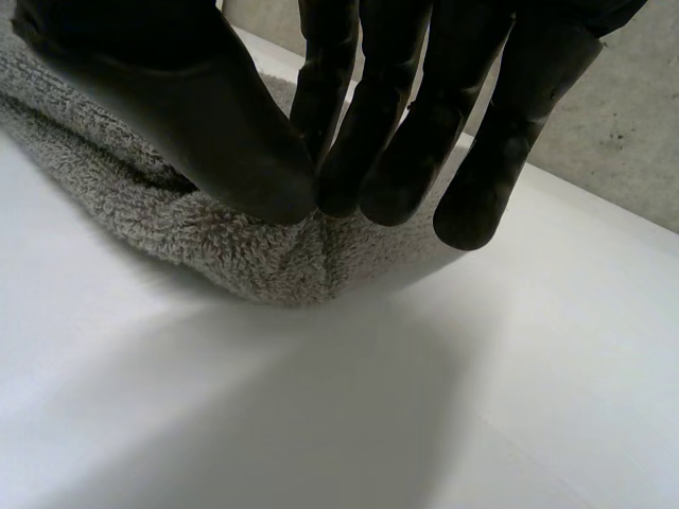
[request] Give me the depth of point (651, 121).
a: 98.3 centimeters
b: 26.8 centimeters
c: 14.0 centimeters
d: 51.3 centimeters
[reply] d: 51.3 centimeters
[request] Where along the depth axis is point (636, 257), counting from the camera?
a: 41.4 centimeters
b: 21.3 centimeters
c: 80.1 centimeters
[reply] a: 41.4 centimeters
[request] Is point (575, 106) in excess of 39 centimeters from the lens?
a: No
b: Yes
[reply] b: Yes
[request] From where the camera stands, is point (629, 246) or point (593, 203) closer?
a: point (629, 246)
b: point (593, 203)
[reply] a: point (629, 246)
